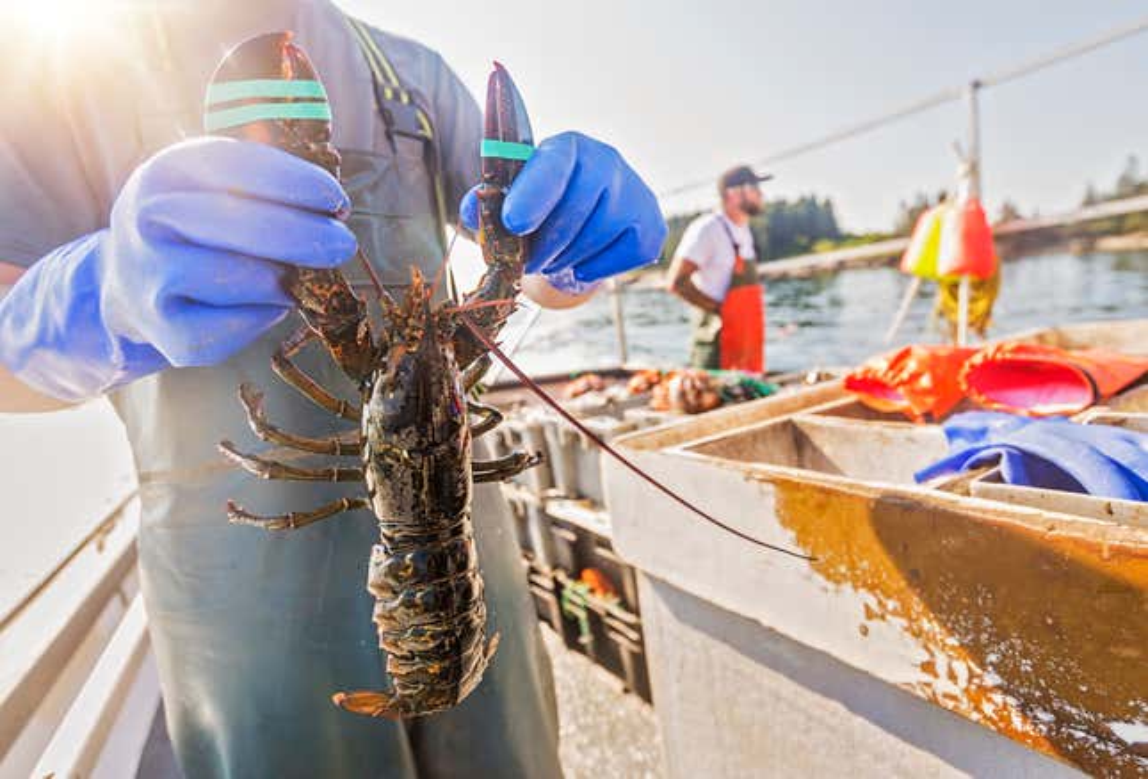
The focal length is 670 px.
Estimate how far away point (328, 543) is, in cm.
44.8
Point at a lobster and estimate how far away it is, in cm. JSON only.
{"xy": [397, 395], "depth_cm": 43.8}
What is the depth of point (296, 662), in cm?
42.7
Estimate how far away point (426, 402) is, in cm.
44.3
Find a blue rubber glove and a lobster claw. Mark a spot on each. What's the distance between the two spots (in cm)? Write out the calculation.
Blue rubber glove: pixel (579, 214), depth ≈ 41.5 cm
Lobster claw: pixel (492, 230), depth ≈ 40.0 cm
Difference across the image ≈ 5.4 cm
Depth difference = 41.5 - 40.0 = 1.5 cm
Straight-line distance = √(difference across the image² + depth difference²) = √(5.4² + 1.5²) = 5.6 cm
